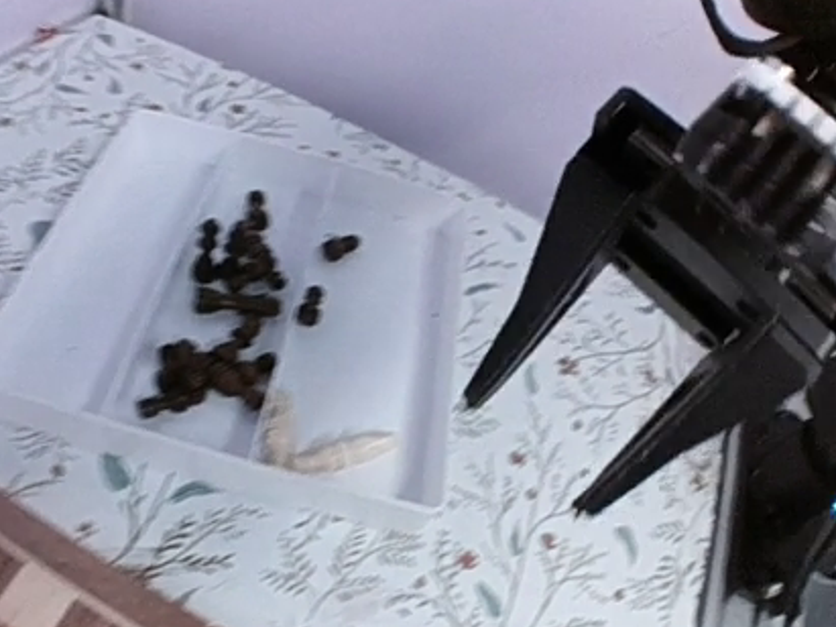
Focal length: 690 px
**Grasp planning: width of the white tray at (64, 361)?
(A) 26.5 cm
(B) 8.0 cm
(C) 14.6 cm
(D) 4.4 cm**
(A) 26.5 cm

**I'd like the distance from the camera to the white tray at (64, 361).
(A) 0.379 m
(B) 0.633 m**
(A) 0.379 m

